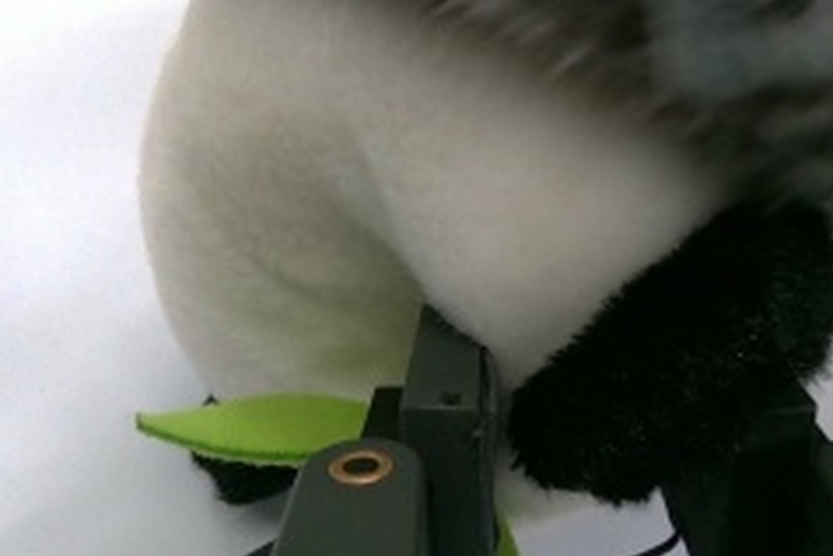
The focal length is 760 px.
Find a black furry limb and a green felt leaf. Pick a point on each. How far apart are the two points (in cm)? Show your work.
Black furry limb: at (694, 344), depth ~ 7.6 cm
Green felt leaf: at (246, 424), depth ~ 10.8 cm
Gap in the image plane ~ 5.7 cm
Depth gap = 10.8 - 7.6 = 3.2 cm
Distance = sqrt(gap in the image plane**2 + depth gap**2) = sqrt(5.7**2 + 3.2**2) = 6.5 cm
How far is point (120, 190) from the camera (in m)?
0.19
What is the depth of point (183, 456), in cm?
15.9
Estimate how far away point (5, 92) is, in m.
0.20
